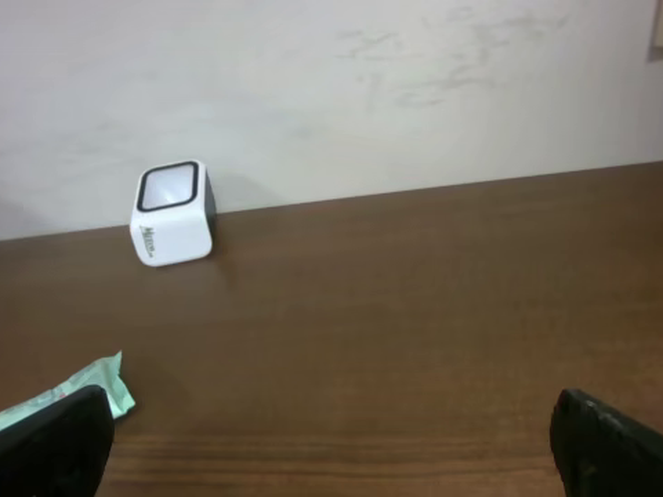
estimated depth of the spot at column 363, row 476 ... 26.6 centimeters
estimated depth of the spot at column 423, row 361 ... 34.1 centimeters
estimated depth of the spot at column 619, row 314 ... 35.0 centimeters
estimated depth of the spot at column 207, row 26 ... 54.3 centimeters
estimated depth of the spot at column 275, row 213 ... 62.8 centimeters
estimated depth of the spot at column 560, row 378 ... 30.6 centimeters
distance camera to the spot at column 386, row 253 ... 48.7 centimeters
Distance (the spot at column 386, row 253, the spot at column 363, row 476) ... 26.0 centimeters
